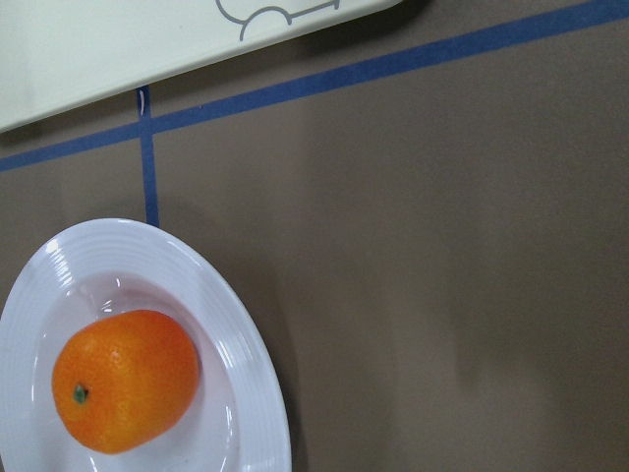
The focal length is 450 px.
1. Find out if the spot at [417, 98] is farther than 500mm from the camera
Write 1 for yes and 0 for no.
0
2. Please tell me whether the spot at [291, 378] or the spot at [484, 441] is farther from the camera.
the spot at [291, 378]
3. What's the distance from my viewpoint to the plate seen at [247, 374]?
211mm
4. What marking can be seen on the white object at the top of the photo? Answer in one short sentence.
It has a simple drawing made of curved grey lines.
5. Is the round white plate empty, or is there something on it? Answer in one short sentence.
The round white plate has an orange fruit on it.
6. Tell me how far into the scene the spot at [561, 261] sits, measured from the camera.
182mm
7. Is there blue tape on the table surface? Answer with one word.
Yes
